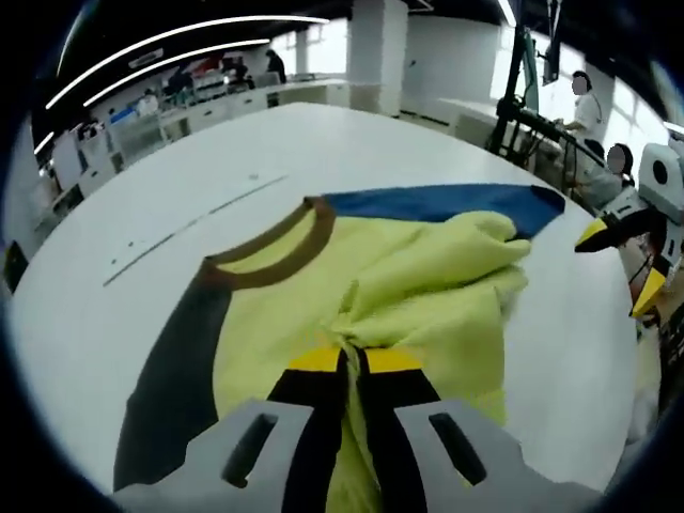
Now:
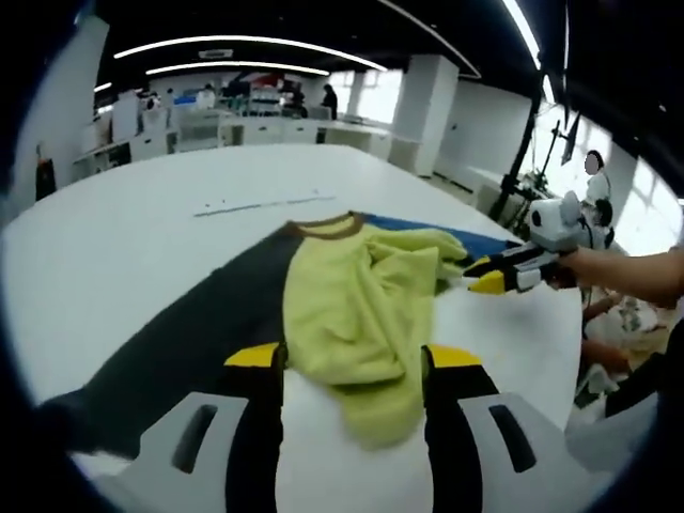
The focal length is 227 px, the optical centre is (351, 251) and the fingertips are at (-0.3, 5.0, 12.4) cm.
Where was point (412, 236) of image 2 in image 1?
[431, 242]
